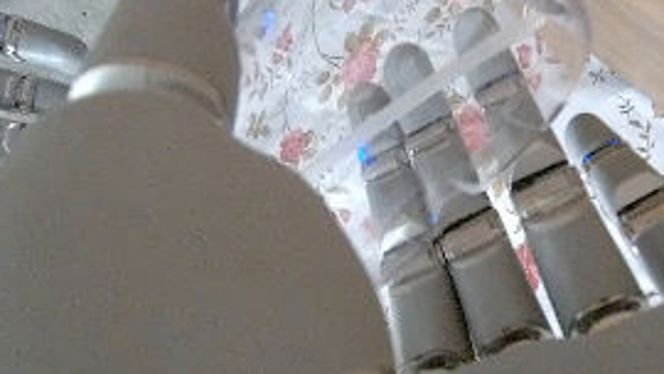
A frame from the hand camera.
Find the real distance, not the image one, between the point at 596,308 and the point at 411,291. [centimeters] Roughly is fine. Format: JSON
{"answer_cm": 4}
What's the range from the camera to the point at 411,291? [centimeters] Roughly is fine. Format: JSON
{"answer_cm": 12}
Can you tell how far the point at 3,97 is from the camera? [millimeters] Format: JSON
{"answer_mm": 258}
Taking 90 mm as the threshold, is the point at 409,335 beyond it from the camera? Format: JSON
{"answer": true}
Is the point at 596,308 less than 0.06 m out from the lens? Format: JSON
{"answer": false}
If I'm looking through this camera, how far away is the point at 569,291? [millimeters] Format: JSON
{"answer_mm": 102}
